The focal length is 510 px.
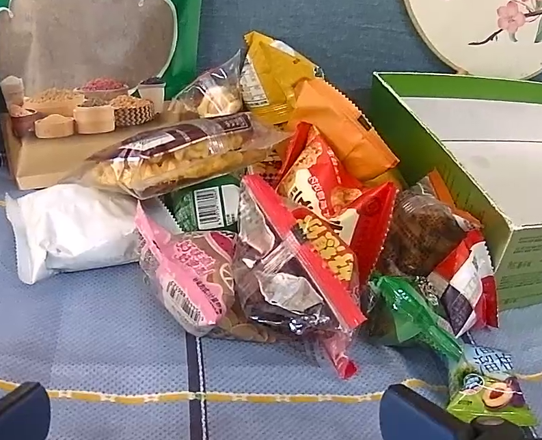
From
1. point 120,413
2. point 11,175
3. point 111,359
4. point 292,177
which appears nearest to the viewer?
point 120,413

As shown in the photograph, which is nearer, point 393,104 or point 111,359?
point 111,359

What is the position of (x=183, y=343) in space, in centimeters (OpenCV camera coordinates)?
(-4.3, 6.1, 24.6)

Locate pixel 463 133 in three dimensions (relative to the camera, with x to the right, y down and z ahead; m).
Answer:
(0.183, -0.084, 0.455)

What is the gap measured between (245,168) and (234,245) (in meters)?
0.070

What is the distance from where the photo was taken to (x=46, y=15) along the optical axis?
0.299 meters

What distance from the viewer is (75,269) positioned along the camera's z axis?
265 millimetres

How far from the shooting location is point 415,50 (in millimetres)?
426

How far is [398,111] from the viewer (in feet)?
1.193

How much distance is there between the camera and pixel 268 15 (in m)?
0.393

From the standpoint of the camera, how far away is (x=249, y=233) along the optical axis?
225 mm

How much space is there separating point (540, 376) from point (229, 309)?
17.8 centimetres

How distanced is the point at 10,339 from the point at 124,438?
83mm

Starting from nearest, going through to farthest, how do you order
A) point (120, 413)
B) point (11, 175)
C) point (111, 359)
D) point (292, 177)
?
point (120, 413)
point (111, 359)
point (292, 177)
point (11, 175)

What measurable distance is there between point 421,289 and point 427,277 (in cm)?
1.8

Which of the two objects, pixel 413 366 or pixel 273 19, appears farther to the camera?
pixel 273 19

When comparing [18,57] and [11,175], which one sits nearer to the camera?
[18,57]

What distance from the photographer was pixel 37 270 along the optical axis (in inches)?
9.68

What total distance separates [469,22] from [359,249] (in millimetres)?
286

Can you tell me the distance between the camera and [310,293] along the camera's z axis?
0.206m

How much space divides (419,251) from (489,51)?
0.834 ft

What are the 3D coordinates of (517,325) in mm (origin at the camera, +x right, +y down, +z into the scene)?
(153, 60, 281)

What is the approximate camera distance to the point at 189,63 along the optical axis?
36.3 cm
